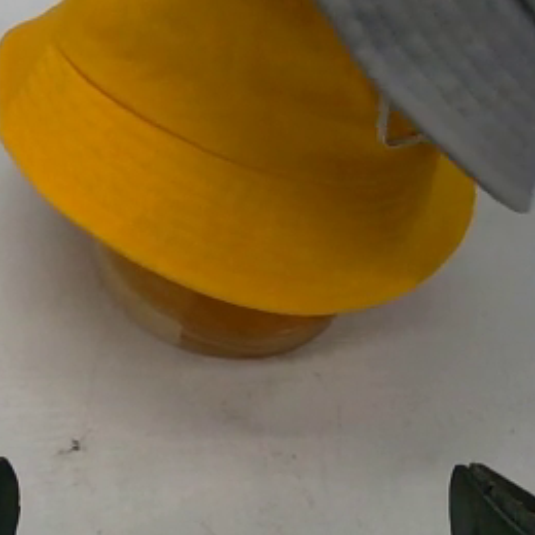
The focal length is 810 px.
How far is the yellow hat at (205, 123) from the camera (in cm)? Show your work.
True size ~ 11.6 cm
Endpoints: (79, 223), (329, 27)
Apparent size = sqrt((329 - 79)**2 + (223 - 27)**2) = 318 px
Distance = focal length * true size / apparent size = 810 * 11.6 / 318 = 29.5 cm
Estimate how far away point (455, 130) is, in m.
0.296
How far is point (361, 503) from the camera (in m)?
0.411
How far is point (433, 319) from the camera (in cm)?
49.0
